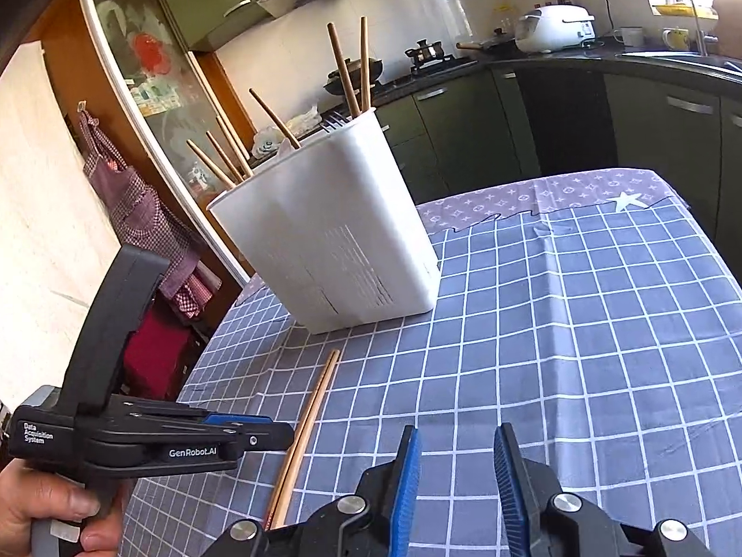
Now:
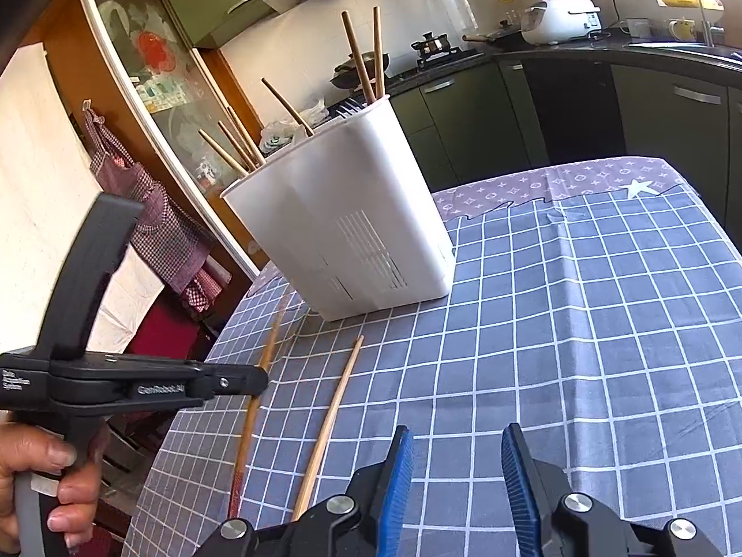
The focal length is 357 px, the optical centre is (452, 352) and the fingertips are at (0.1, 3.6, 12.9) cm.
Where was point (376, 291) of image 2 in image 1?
[361, 305]
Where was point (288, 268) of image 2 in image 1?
[273, 281]
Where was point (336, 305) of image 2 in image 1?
[321, 318]
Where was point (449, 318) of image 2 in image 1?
[432, 333]
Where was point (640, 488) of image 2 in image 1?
[621, 508]
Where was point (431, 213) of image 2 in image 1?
[416, 227]
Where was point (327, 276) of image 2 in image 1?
[312, 289]
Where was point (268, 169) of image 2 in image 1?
[253, 182]
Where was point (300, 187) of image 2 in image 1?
[285, 200]
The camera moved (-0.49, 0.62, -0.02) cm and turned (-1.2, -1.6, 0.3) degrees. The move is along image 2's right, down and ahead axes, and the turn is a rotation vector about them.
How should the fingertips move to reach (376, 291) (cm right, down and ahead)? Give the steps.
Match in image 1: (361, 305)
Lens distortion: small
Without the rotation = (361, 305) rotated by (1.2, 1.6, -0.3) degrees = (371, 298)
Shift in y = 298 - 291 = 7 px, too small to triangulate
Depth ~ 28.1 cm
Right of the camera ~ -6.2 cm
Down from the camera ~ -4.9 cm
From the fingertips = (right, down, depth) - fingertips = (-6.2, -4.9, 28.1) - (0.1, 3.6, 12.9) = (-6.3, -8.5, 15.2) cm
Between the fingers? no
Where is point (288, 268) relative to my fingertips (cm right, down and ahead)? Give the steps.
Match in image 1: (273, 281)
Lens distortion: too large to triangulate
Depth ~ 26.9 cm
Right of the camera ~ -13.7 cm
Down from the camera ~ -7.0 cm
From the fingertips = (right, down, depth) - fingertips = (-13.7, -7.0, 26.9) - (0.1, 3.6, 12.9) = (-13.8, -10.6, 14.0) cm
Between the fingers? no
